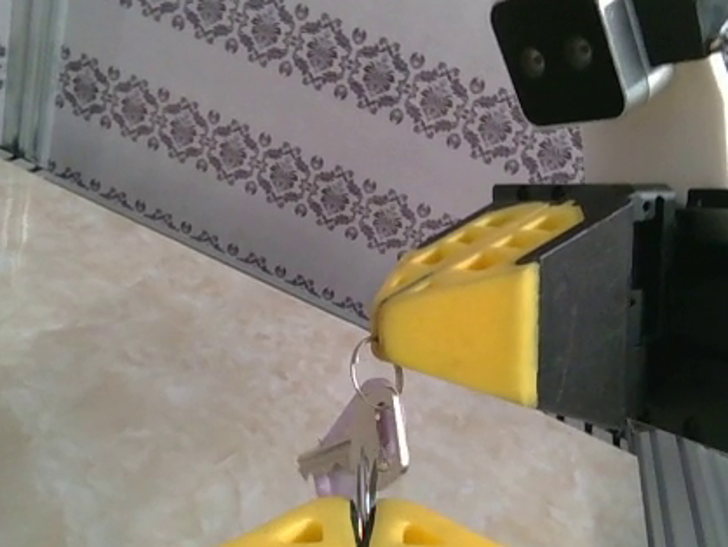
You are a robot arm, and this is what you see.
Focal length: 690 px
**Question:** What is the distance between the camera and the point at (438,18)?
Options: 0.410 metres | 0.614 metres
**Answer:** 0.614 metres

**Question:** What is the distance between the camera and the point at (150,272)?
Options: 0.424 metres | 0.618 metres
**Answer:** 0.618 metres

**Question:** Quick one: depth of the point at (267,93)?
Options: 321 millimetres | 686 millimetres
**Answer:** 686 millimetres

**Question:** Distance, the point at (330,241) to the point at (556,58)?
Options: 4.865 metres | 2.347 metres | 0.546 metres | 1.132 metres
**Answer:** 0.546 metres

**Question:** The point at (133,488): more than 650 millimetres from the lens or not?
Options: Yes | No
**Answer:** No

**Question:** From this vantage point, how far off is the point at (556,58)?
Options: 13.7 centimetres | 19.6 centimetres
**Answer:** 19.6 centimetres

